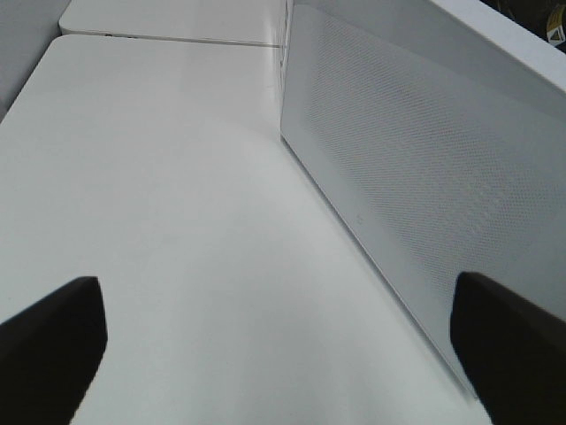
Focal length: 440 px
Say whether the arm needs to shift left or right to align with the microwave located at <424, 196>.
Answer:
right
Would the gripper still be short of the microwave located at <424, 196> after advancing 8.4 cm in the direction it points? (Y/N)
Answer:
Y.
